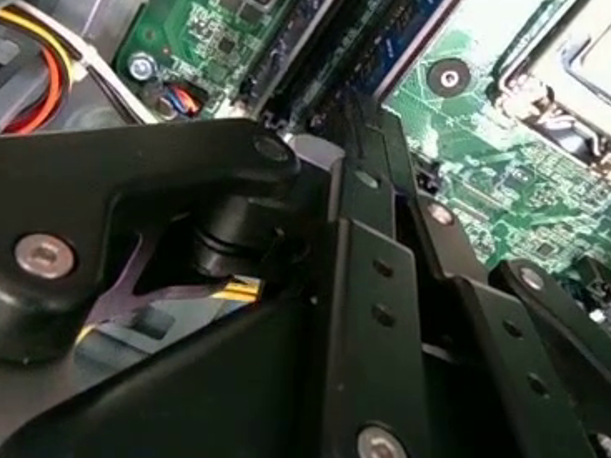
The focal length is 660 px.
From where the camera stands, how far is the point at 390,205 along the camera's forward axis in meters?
0.119

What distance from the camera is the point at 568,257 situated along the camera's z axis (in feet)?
0.709

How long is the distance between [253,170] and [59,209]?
1.42 inches

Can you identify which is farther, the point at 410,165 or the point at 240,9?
the point at 240,9

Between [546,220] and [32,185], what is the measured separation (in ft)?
0.548

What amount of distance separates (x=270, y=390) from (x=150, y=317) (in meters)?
0.186

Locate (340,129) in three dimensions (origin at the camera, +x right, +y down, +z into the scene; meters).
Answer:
(0.008, -0.023, 0.153)

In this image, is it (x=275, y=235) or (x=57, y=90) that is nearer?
(x=275, y=235)

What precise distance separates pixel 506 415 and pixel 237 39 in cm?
12.8

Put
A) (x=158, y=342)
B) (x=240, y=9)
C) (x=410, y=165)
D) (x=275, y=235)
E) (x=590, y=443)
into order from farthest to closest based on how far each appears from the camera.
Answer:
(x=158, y=342) → (x=240, y=9) → (x=410, y=165) → (x=275, y=235) → (x=590, y=443)

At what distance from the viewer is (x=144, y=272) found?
10.7cm

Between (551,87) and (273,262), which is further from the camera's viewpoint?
(551,87)

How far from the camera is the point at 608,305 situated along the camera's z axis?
21.4 centimetres

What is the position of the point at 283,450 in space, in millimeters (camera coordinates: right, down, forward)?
(-2, 23, 71)

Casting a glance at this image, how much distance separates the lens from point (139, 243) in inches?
4.01

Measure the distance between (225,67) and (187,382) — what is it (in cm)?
12.5

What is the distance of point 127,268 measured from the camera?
10.2cm

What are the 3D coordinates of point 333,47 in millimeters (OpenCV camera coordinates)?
(8, -48, 173)

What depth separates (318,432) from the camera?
0.217ft

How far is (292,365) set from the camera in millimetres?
82

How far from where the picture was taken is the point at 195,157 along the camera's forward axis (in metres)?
0.104

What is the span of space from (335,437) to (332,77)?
128 millimetres

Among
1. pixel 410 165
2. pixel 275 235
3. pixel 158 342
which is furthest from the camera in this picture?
pixel 158 342
